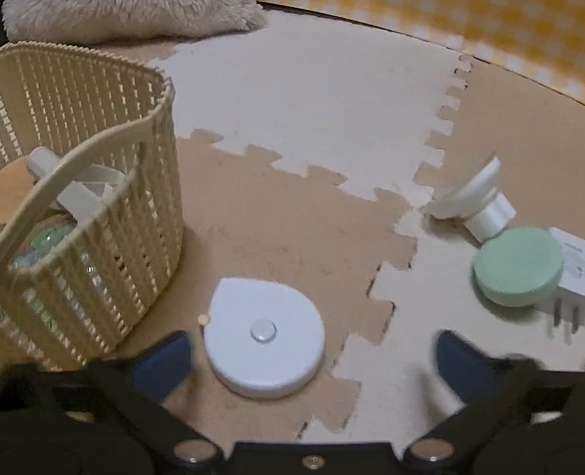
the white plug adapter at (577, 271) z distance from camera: 0.18 m.
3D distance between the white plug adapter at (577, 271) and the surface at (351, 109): 0.21 m.
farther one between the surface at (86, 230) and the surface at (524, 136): The surface at (524, 136).
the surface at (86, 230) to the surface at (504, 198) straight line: 0.21 m.
